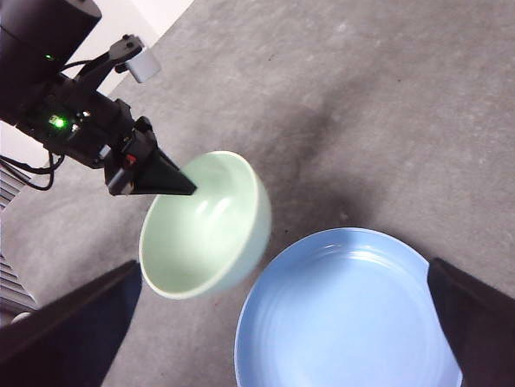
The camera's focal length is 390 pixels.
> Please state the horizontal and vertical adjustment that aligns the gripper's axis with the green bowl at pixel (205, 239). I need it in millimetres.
Go 80 millimetres to the left and 127 millimetres down.
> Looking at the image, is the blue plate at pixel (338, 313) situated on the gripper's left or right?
Confirmed: right.
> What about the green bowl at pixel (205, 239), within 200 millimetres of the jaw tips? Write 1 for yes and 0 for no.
0
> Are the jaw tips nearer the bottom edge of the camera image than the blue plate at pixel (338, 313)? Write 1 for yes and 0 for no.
0.
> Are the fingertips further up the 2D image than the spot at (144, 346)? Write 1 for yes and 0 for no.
1.
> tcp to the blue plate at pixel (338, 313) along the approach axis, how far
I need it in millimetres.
188 millimetres more.
